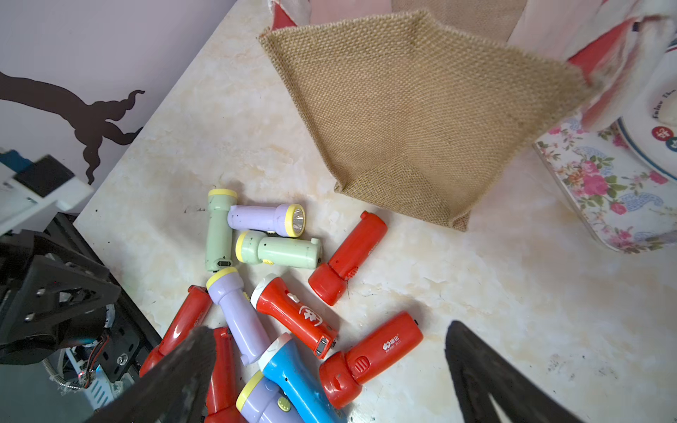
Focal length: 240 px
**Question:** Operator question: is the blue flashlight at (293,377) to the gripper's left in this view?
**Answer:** Yes

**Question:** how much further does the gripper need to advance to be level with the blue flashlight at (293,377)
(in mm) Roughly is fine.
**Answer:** 100 millimeters

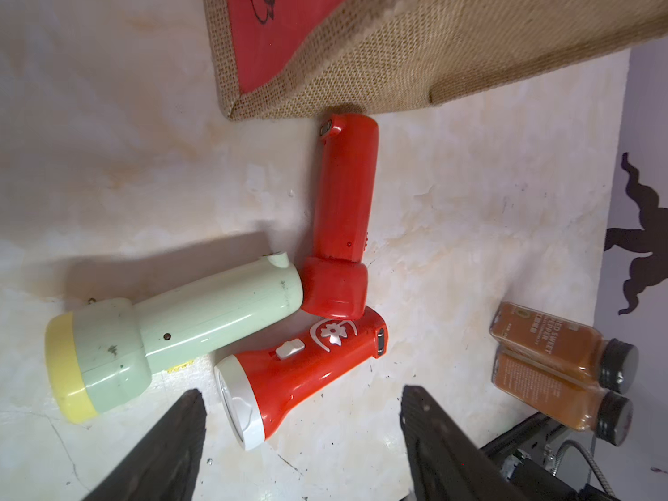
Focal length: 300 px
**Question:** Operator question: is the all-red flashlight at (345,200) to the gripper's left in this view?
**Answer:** No

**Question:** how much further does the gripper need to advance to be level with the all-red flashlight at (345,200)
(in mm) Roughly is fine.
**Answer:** 116 millimeters

